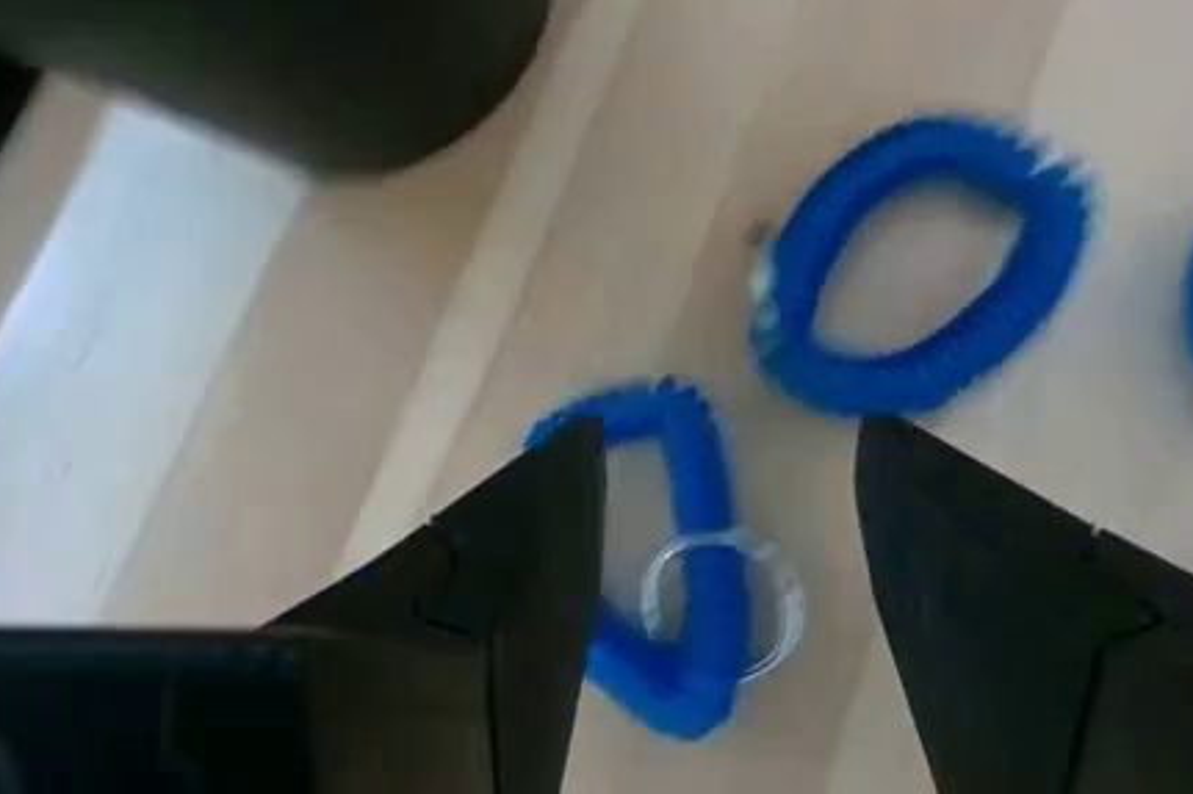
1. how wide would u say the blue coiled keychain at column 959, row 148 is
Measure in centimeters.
5.8 centimeters
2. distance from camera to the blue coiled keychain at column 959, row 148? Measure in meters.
0.150 meters
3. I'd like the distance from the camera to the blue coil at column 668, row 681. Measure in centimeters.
13.7 centimeters
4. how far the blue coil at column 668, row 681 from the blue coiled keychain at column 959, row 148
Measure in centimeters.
9.8 centimeters
